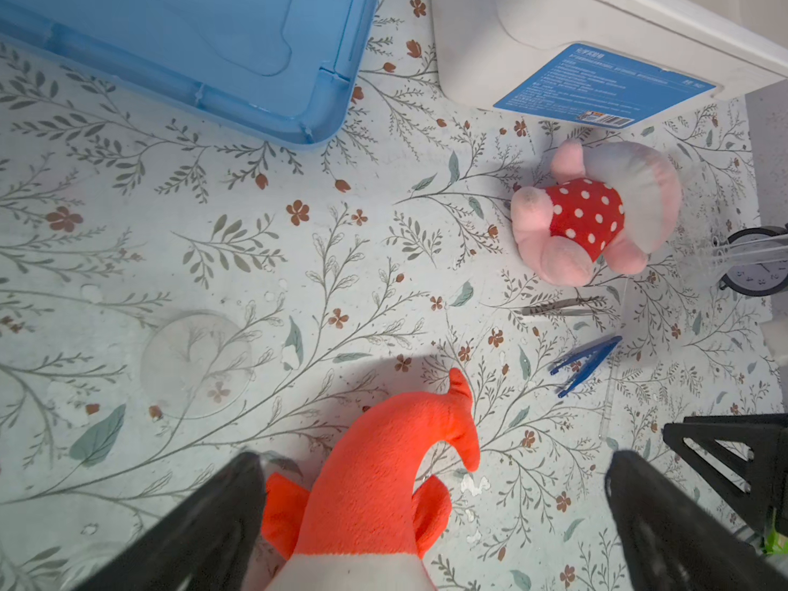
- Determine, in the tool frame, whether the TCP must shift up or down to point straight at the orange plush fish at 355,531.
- For pointing at the orange plush fish at 355,531, the required vertical shift in gripper coordinates is down.
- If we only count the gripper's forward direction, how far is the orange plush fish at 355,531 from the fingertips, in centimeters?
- The remaining forward travel before the fingers are even with the orange plush fish at 355,531 is 5.7 cm.
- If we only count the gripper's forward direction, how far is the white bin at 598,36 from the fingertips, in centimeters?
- The remaining forward travel before the fingers are even with the white bin at 598,36 is 21.5 cm.
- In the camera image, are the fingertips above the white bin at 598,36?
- No.
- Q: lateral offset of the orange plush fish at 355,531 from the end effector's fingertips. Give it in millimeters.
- Compared with the fingertips, the orange plush fish at 355,531 sits off to the side by 46 mm left.
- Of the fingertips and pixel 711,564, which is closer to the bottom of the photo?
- Pixel 711,564 is nearer the bottom of the photo than the fingertips.
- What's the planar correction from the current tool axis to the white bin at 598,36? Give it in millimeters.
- To center the white bin at 598,36 on the tool axis, the gripper moves 108 mm right and 108 mm up.
